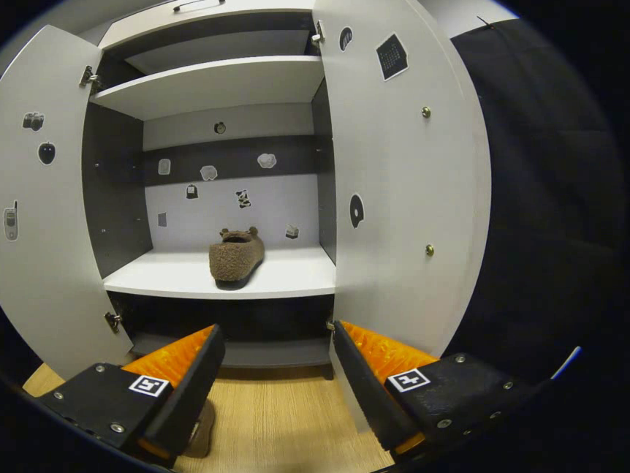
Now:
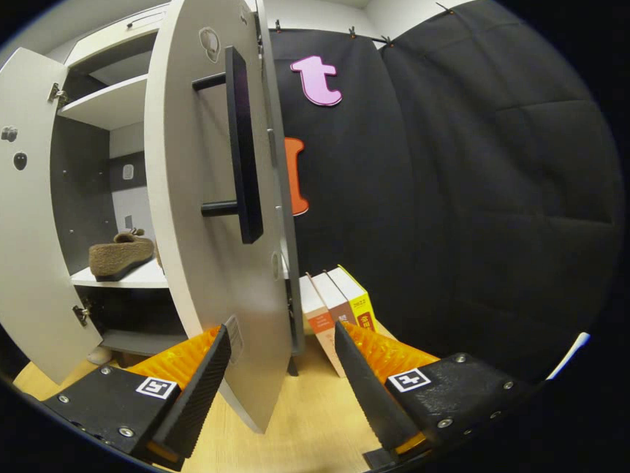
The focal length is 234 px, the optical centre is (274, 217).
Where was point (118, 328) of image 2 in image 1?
[147, 332]
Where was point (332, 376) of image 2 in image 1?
hidden
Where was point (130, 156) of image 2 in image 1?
[168, 150]
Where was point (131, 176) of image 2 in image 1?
[168, 171]
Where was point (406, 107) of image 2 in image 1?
hidden
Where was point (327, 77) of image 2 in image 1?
hidden
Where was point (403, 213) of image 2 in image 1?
hidden
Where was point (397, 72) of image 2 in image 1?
hidden
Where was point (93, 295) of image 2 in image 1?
[125, 299]
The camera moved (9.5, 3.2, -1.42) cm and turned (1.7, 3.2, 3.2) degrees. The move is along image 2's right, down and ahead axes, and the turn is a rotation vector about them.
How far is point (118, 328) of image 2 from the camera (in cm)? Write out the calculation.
Same point in image 1: (147, 332)
Lens distortion: too large to triangulate
Depth by eye: about 49.4 cm
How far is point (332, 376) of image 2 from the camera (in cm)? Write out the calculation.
Same point in image 1: hidden, so can't triangulate
Depth by eye: about 45.2 cm
